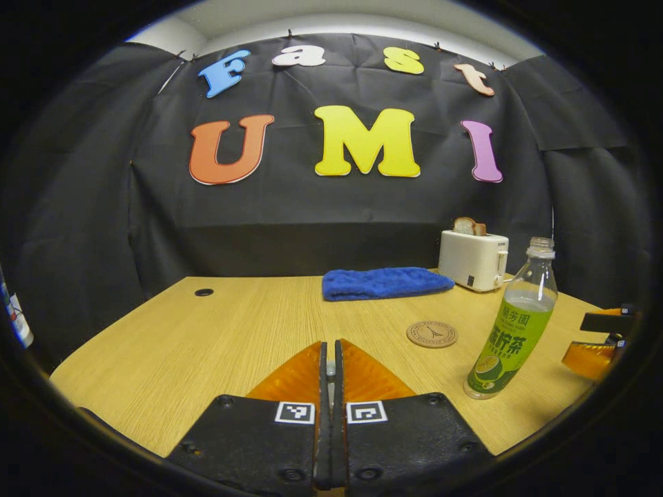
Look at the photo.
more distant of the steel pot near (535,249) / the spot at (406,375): Not visible
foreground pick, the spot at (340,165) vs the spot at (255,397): spot at (255,397)
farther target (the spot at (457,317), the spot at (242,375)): spot at (457,317)
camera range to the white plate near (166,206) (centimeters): White plate not found
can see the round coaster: Yes
